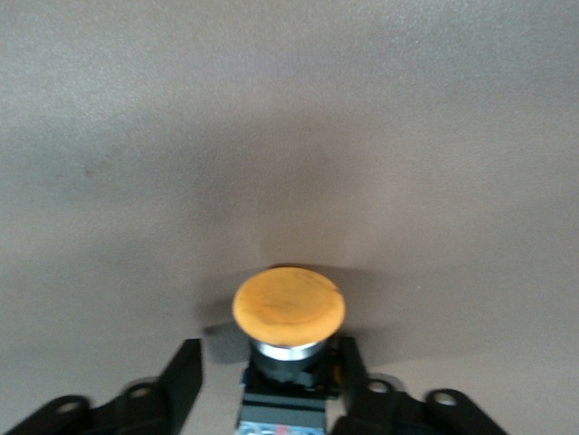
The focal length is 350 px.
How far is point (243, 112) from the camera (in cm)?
11.7
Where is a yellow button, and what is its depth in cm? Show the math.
Pixel: (286, 307)
Edges: (232, 307), (344, 307)
Apparent size = 344 − 232 = 112 px
Real size ≈ 3.8 cm
Distance from the camera = focal length × real size / apparent size = 350 × 3.8 / 112 = 11.9 cm
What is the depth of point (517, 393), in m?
0.16
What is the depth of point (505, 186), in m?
0.12
